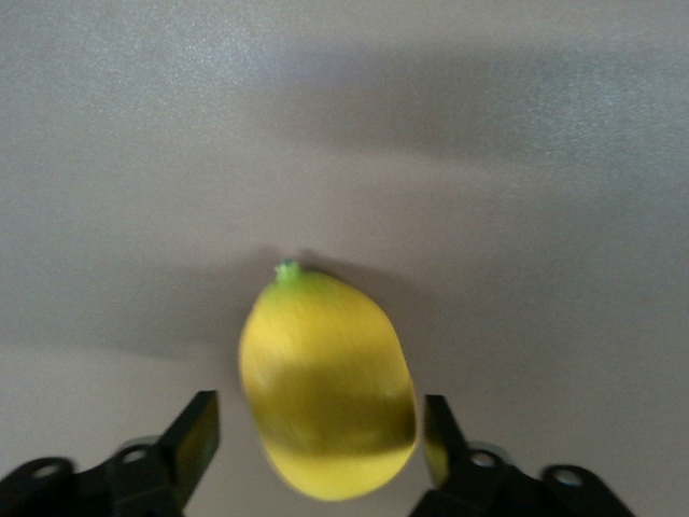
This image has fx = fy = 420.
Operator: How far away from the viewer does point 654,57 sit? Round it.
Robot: 0.15 meters from the camera.
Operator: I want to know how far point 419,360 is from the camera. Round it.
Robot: That's 0.20 meters.
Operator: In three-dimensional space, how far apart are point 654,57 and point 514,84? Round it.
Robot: Somewhere around 0.05 meters.
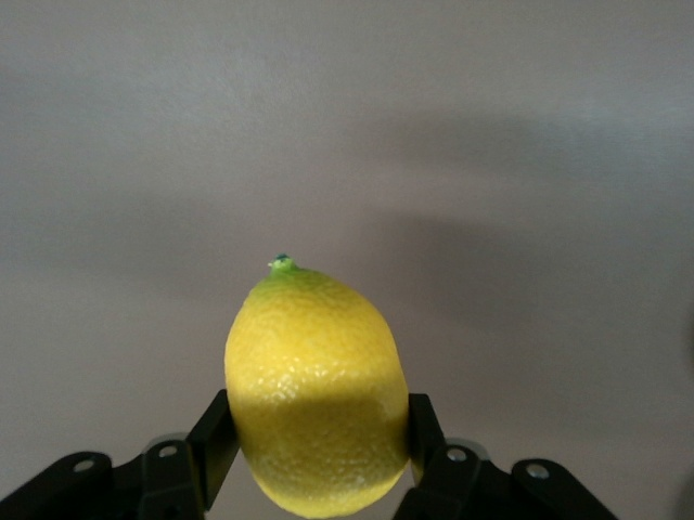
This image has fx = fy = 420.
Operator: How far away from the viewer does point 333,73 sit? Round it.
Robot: 0.28 meters from the camera.
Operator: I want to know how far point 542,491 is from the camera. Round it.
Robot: That's 0.10 meters.
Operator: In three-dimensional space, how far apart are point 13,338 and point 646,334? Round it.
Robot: Somewhere around 0.53 meters.
